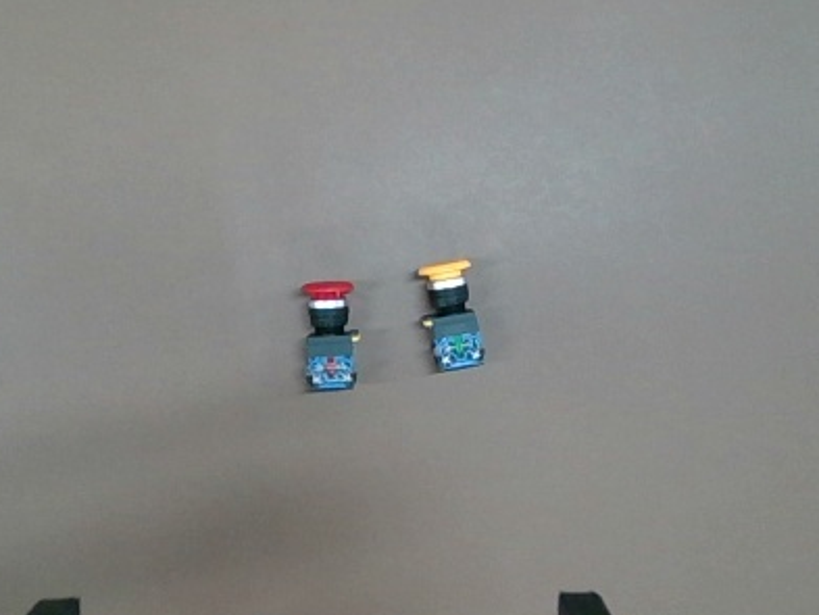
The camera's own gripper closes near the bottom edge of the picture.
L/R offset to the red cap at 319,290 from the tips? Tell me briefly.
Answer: That's 0.024 metres to the left.
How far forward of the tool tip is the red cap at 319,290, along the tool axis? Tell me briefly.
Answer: About 0.427 metres.
